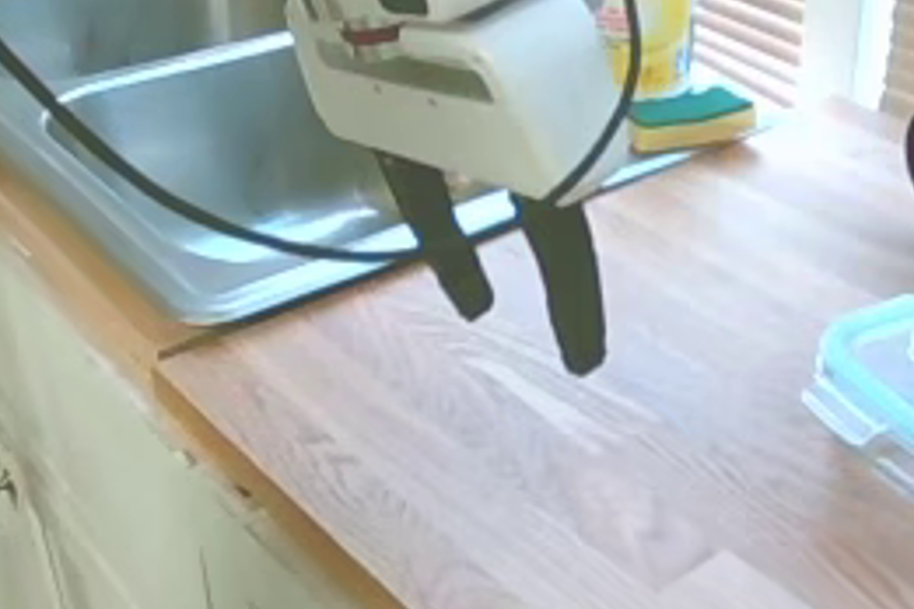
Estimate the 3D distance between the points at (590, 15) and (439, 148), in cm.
10.5
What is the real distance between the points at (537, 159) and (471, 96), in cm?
4.1
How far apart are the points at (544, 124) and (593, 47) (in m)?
0.036
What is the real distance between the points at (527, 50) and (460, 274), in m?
0.190
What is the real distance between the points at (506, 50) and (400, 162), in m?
0.160
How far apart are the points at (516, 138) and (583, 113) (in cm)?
3.0
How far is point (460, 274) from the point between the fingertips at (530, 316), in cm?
4.4
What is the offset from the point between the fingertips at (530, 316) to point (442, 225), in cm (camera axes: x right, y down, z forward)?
-4.2, -4.3, 0.7
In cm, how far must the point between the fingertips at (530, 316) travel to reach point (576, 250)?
7.5
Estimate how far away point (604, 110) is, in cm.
51.7
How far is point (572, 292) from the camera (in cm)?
58.8
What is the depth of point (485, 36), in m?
0.493
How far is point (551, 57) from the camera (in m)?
0.502
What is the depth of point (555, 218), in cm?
56.5
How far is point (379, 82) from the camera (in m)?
0.595
